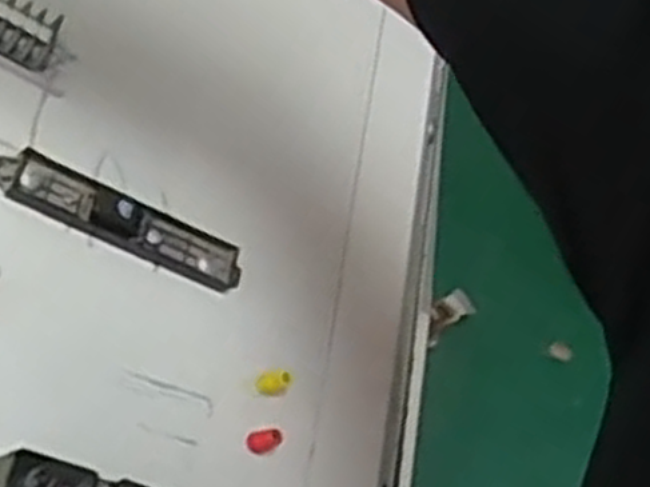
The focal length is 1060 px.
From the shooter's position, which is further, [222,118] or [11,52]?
[222,118]

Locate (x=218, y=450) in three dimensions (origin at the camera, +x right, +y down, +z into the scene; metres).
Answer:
(-0.058, 0.114, 0.590)

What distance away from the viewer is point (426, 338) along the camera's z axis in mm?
1726

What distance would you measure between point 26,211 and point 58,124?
53 mm

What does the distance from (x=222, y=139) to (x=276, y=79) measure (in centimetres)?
6.0

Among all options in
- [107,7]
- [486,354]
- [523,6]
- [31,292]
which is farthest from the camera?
[486,354]

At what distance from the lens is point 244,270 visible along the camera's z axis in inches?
25.18

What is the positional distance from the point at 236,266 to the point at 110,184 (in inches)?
3.45

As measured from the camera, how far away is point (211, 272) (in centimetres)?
62.3

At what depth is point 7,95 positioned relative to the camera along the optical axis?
0.573 m

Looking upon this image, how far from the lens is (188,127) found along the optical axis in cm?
65.1

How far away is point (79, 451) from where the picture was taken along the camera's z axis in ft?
1.786

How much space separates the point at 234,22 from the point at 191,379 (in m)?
0.228

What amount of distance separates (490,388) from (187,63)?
3.910 ft

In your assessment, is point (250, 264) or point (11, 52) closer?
point (11, 52)

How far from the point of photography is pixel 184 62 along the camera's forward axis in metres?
0.652

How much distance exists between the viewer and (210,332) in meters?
0.612

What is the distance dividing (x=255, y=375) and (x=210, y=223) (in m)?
0.093

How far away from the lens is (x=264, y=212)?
670 mm

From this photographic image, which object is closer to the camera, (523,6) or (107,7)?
(523,6)

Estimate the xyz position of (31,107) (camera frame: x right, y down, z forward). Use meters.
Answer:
(-0.154, -0.072, 0.580)

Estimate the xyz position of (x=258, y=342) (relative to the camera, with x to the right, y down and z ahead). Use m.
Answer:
(-0.039, 0.058, 0.628)

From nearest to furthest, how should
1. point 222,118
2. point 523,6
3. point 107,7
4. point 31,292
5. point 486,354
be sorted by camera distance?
point 523,6 < point 31,292 < point 107,7 < point 222,118 < point 486,354
